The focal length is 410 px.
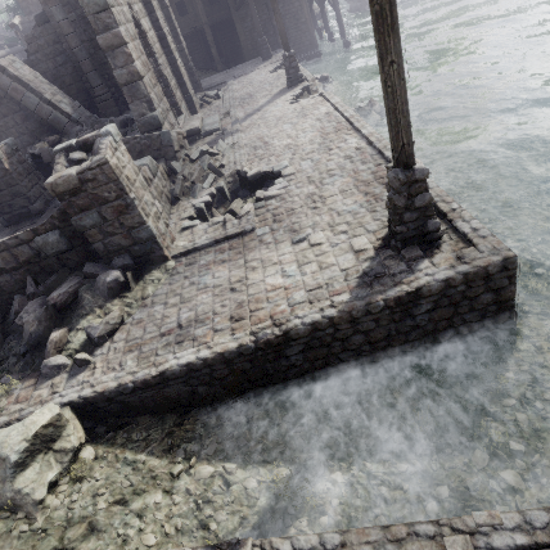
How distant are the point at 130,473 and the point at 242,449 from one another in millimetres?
1623

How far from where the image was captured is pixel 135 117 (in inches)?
547

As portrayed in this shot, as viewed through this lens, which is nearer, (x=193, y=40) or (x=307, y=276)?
(x=307, y=276)

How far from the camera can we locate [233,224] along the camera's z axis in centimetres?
953

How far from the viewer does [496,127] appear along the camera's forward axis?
45.5 feet

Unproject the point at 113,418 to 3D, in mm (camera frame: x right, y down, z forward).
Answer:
(-2624, 2358, 6576)

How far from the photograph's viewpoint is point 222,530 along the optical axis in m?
5.00

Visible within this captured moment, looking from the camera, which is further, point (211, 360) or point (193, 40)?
point (193, 40)

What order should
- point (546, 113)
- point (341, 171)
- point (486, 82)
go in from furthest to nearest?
point (486, 82) > point (546, 113) > point (341, 171)

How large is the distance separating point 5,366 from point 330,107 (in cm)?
1241

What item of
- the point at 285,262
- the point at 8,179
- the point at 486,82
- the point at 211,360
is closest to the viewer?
the point at 211,360

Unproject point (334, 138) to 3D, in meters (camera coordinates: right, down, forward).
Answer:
(1.73, -3.86, 12.18)

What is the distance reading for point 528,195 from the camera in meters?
10.1

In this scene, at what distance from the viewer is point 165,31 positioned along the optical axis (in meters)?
19.4

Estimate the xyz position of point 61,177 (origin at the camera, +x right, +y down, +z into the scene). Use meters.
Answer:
(-3.99, -1.77, 8.00)

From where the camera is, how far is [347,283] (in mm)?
6606

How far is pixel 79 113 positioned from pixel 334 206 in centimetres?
1755

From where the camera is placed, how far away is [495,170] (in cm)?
1160

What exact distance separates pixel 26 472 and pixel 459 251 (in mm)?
6935

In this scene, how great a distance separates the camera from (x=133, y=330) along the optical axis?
7.54 meters

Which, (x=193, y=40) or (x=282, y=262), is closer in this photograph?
(x=282, y=262)

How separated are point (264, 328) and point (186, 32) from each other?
3437cm

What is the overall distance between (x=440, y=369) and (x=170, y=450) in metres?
4.42
